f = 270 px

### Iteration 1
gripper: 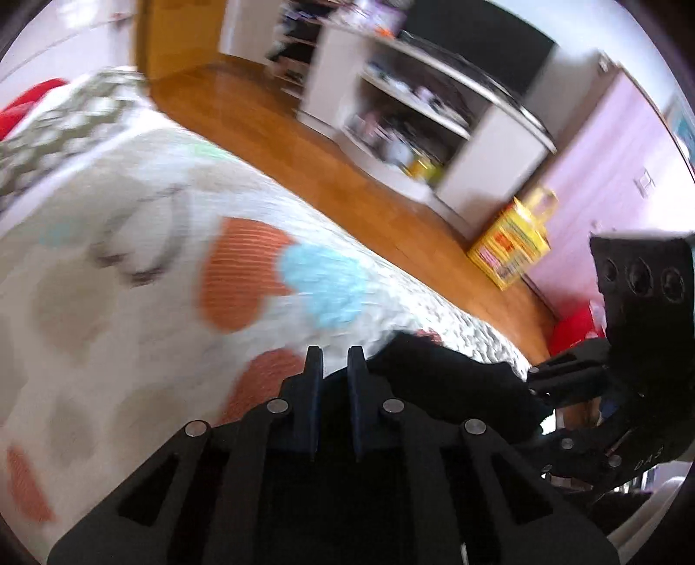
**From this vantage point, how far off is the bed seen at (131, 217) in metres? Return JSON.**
{"result_m": 0.228}

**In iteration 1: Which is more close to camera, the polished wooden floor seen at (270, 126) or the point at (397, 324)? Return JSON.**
{"result": "point at (397, 324)"}

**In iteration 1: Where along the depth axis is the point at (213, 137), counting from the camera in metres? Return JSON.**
{"result_m": 1.199}


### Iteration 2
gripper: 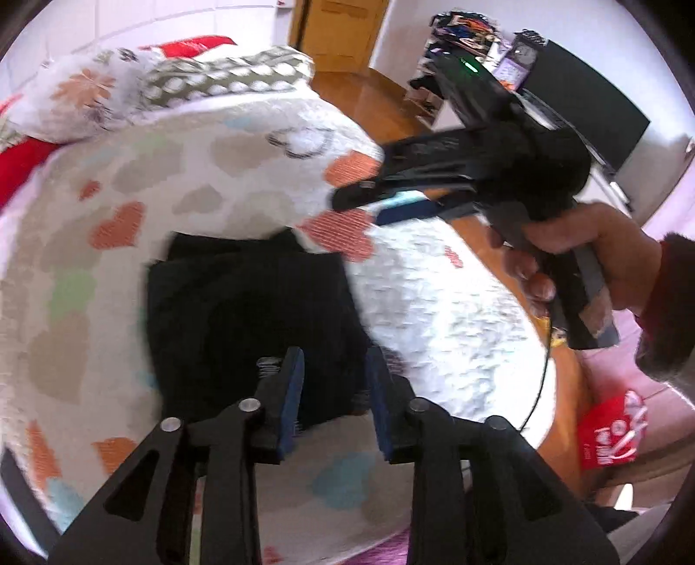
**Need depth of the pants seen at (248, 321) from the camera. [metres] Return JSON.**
{"result_m": 0.220}

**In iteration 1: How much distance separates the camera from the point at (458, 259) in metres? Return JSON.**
{"result_m": 1.184}

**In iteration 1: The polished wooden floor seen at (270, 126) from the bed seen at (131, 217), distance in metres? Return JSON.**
{"result_m": 1.405}

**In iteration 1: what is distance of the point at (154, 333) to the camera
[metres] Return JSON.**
{"result_m": 0.186}

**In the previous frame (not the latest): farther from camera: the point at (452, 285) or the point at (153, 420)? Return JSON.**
{"result": "point at (452, 285)"}

